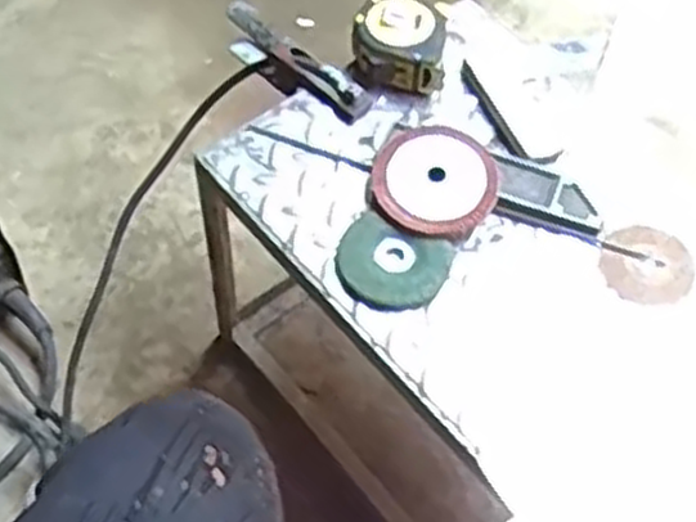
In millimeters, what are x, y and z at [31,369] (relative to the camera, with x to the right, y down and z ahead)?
(-324, 111, 1027)

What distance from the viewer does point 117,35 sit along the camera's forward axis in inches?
52.50

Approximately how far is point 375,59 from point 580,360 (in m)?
0.30

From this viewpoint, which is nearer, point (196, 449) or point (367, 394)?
point (196, 449)

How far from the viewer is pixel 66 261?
3.703 ft

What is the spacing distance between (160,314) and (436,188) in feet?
1.41

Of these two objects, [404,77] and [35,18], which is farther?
[35,18]

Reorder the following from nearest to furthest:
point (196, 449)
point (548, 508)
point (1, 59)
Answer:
point (196, 449)
point (548, 508)
point (1, 59)

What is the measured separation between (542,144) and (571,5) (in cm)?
65.4

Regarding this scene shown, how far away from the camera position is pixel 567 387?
728mm

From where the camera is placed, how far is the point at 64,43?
1315mm

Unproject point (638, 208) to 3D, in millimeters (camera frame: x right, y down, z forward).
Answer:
(231, -41, 805)

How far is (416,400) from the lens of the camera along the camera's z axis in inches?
28.16

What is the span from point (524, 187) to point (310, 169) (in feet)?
0.56

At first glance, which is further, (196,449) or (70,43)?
(70,43)

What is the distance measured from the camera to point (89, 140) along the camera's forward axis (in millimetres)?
1204

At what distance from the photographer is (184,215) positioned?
1157 mm

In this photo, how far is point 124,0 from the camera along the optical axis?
1353mm

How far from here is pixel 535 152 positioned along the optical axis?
2.715 feet

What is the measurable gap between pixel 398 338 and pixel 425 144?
0.16 metres

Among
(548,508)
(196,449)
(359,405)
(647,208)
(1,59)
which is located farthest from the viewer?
(1,59)

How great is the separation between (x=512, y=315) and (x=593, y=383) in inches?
3.05

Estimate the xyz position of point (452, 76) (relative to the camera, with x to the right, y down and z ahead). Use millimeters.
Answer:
(89, -157, 869)
